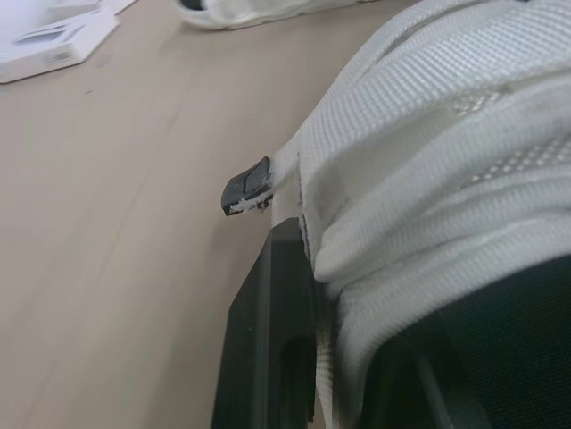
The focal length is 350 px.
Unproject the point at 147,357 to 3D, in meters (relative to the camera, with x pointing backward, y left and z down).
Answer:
(-0.138, 0.055, 0.057)

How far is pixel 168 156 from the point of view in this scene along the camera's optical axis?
0.227m

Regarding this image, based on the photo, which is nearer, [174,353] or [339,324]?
[339,324]

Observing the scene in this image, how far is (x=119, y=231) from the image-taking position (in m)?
0.194

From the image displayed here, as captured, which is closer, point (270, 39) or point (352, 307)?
point (352, 307)

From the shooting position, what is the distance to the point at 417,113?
57 millimetres

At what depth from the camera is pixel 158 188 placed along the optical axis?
20.8cm

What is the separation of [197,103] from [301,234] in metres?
0.221

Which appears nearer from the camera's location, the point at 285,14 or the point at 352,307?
the point at 352,307

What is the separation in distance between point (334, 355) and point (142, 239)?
14.8 centimetres

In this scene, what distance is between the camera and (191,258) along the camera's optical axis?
165mm

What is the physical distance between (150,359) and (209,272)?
0.042m

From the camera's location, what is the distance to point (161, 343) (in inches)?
5.53

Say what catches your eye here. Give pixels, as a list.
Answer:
- white webbing [446, 134]

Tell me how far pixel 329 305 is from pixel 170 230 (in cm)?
13.5

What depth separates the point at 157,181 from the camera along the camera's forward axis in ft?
0.697

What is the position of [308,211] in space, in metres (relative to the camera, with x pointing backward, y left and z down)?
(-0.067, -0.004, 0.000)

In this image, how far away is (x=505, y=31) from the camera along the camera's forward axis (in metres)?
0.060
